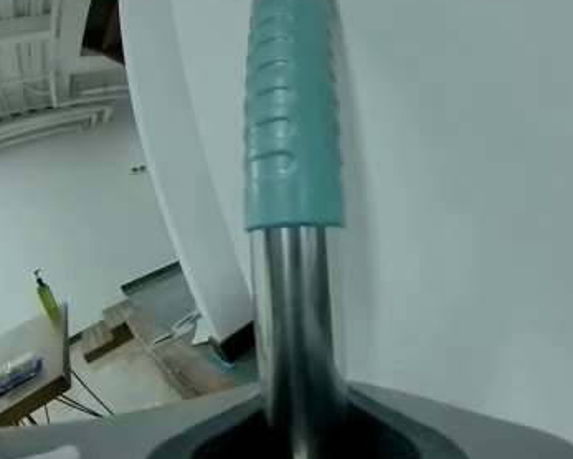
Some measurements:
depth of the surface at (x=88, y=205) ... 9 ft
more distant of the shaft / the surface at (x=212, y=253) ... the surface at (x=212, y=253)
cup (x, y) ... no cup in view
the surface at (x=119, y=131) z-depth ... 10 ft
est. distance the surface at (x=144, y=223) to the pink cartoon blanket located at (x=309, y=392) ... pink cartoon blanket not visible
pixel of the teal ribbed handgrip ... (x=289, y=126)
